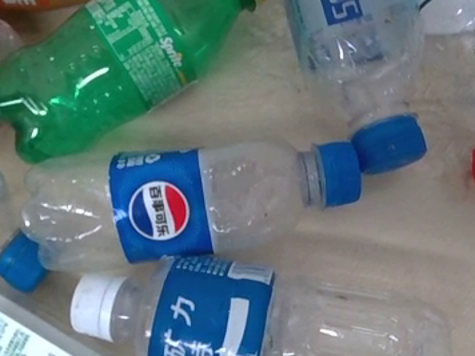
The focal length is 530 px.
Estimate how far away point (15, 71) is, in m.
0.258
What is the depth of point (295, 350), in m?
0.208
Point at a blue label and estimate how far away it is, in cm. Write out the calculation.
Position in the image: (211, 319)
Edge pixels: (154, 318), (264, 340)
Apparent span = √((264 − 154)² + (340 − 318)²) = 112 px
Real span ≈ 4.6 cm
Distance = focal length × real span / apparent span = 530 × 4.6 / 112 = 21.8 cm
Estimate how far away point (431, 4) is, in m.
0.239
